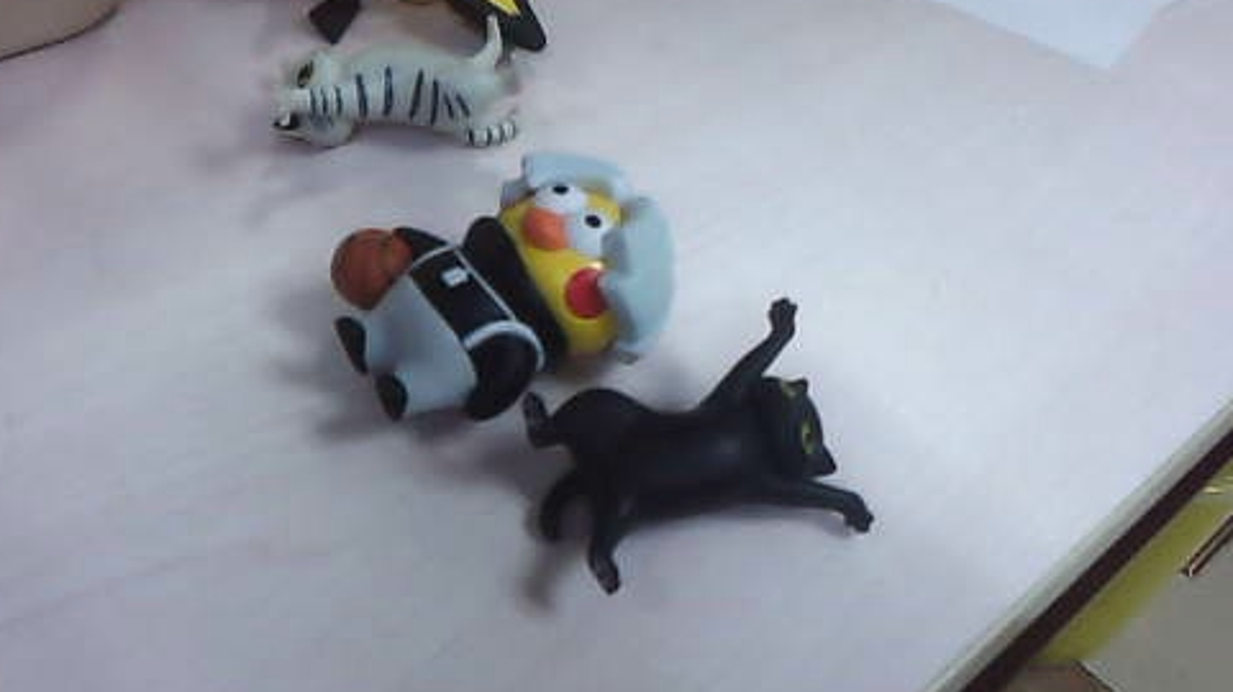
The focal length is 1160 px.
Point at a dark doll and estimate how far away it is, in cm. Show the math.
Pixel: (749, 444)
Edge pixels: (539, 517), (816, 416)
Size in the image = √((816 − 539)² + (517 − 416)²) = 295 px
Physical size ≈ 5.1 cm
Distance = focal length × physical size / size in the image = 1160 × 5.1 / 295 = 20.1 cm
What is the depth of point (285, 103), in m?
0.248
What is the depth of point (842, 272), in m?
0.248
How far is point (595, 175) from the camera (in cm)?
21.5
